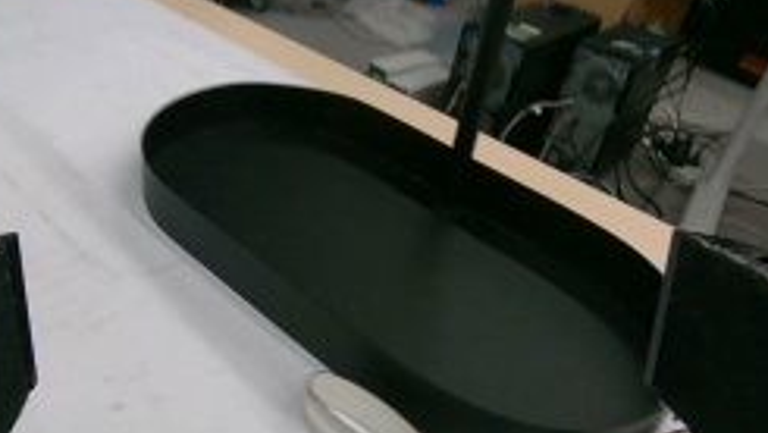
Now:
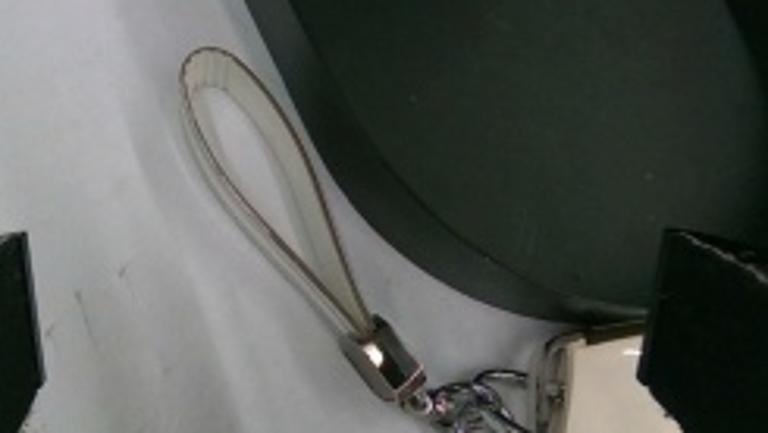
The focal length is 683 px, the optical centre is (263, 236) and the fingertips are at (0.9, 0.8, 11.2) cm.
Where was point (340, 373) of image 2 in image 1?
out of view
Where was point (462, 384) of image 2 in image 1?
out of view
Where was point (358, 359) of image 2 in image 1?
out of view
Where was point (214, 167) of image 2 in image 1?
out of view
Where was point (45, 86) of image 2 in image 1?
[217, 429]
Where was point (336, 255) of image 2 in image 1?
out of view
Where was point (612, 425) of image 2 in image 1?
out of view
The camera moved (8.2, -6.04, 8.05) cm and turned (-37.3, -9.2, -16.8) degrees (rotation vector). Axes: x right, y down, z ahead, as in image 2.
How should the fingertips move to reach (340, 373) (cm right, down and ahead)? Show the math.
Match in image 1: out of view, so can't triangulate
Depth ~ 15.8 cm
Right of the camera = (x - centre x) * depth / focal length = (340 - 263) * 15.8 / 683 = 1.8 cm
Down from the camera = (y - centre y) * depth / focal length = (373 - 236) * 15.8 / 683 = 3.2 cm
From the fingertips = (right, down, depth) - fingertips = (1.8, 3.2, 15.8) - (0.9, 0.8, 11.2) = (0.9, 2.4, 4.6) cm
Between the fingers? no
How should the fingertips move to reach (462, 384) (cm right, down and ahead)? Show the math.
Match in image 1: out of view, so can't triangulate
Depth ~ 15.5 cm
Right of the camera = (x - centre x) * depth / focal length = (462 - 263) * 15.5 / 683 = 4.5 cm
Down from the camera = (y - centre y) * depth / focal length = (384 - 236) * 15.5 / 683 = 3.4 cm
From the fingertips = (right, down, depth) - fingertips = (4.5, 3.4, 15.5) - (0.9, 0.8, 11.2) = (3.6, 2.6, 4.3) cm
Between the fingers? no
